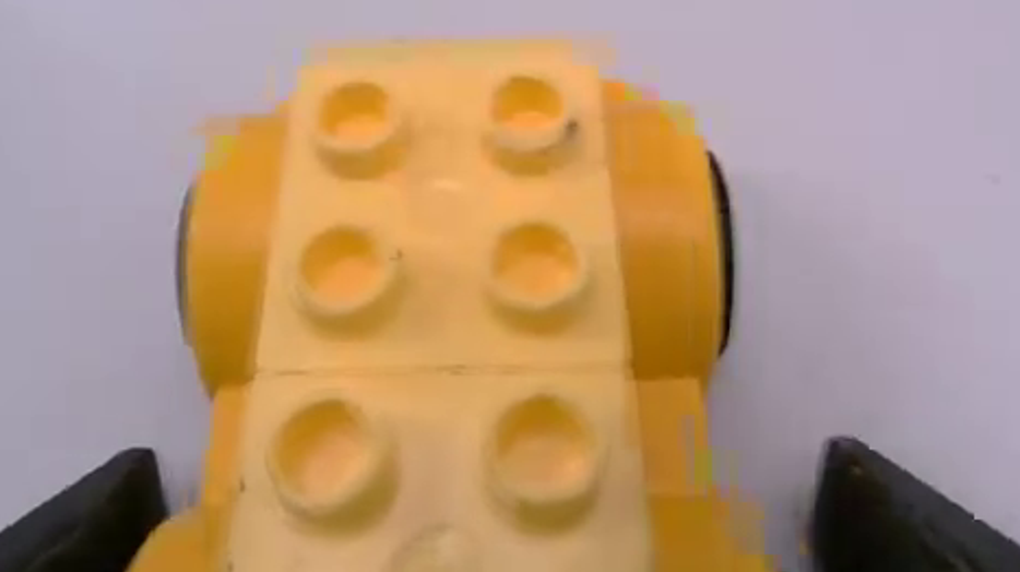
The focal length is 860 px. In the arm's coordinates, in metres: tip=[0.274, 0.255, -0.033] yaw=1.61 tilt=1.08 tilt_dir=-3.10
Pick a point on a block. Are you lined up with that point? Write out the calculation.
Block: at (437, 535)
Where the gripper would land, going straight down: (493, 494)
Gap right in the image ~ -0.003 m
Gap up in the image ~ -0.013 m
Image right, in the arm's axes = (cos(yaw), sin(yaw)) = (cos(1.61), sin(1.61)) = (-0.039, 0.999)
Image up, in the arm's axes = (-sin(yaw), cos(yaw)) = (-0.999, -0.039)
Move = gap right * image right + gap up * image up = -0.003 * (-0.039, 0.999) + (-0.013) * (-0.999, -0.039) = (0.013, -0.002) m
Target = tip + move = (0.274, 0.255) + (0.013, -0.002) = (0.287, 0.253) m
Distance to move = sqrt(0.013**2 + (-0.002)**2) = 0.013 m
Lined up (within 0.02 m)? 0.013 < 0.02, so yes
